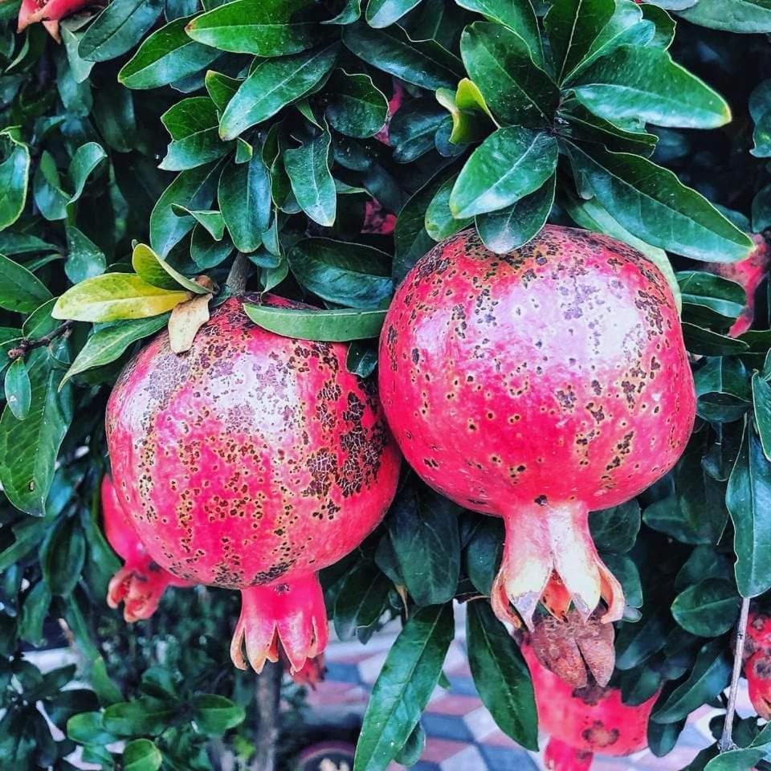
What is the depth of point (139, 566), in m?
0.362
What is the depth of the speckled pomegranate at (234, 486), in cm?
23.1
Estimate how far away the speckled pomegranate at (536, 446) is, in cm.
20.7
